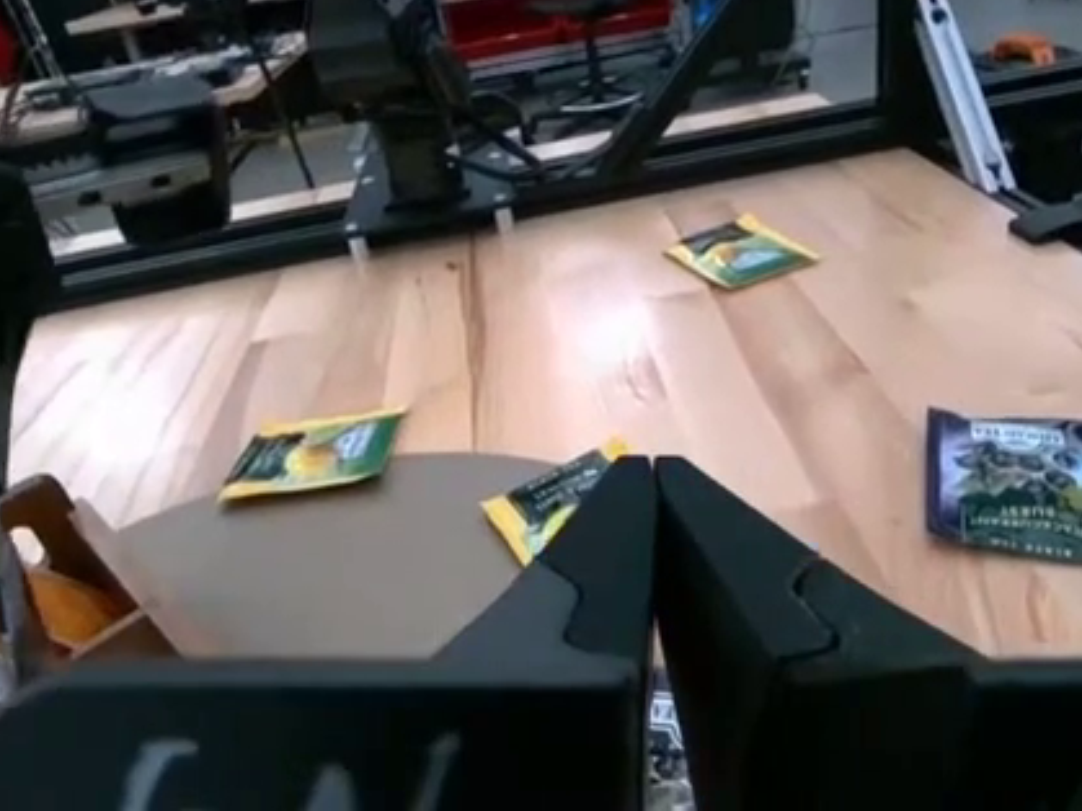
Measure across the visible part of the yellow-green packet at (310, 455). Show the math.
Actual span ≈ 7.5 cm
Opposite edges: (234, 466), (390, 444)
Span in the image = √((390 − 234)² + (466 − 444)²) = 158 px
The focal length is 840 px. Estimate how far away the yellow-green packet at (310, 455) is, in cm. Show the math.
Distance = focal length × actual span ÷ span in the image = 840 × 7.5 ÷ 158 = 39.9 cm
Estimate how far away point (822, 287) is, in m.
0.457
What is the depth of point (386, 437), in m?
0.387
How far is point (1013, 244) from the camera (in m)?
0.467
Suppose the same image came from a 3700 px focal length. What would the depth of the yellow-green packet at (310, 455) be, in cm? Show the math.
Distance = focal length × actual span ÷ span in the image = 3700 × 7.5 ÷ 158 = 175.6 cm
